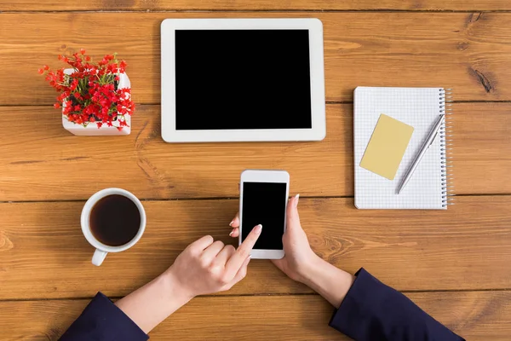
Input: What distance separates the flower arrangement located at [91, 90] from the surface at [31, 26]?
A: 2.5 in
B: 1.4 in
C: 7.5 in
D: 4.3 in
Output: C: 7.5 in
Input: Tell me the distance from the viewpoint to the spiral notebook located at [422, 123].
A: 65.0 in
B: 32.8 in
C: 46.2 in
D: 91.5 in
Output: B: 32.8 in
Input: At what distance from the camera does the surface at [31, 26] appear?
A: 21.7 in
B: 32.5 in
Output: B: 32.5 in
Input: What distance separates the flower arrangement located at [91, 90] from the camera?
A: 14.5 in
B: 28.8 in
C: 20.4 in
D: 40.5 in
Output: B: 28.8 in
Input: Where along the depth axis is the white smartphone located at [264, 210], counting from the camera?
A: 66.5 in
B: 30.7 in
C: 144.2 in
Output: B: 30.7 in
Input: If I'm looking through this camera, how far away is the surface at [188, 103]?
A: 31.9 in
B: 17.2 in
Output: A: 31.9 in
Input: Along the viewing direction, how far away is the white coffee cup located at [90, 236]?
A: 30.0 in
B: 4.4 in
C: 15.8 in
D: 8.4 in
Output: A: 30.0 in
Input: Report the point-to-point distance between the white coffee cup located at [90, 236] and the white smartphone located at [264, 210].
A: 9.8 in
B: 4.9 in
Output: A: 9.8 in
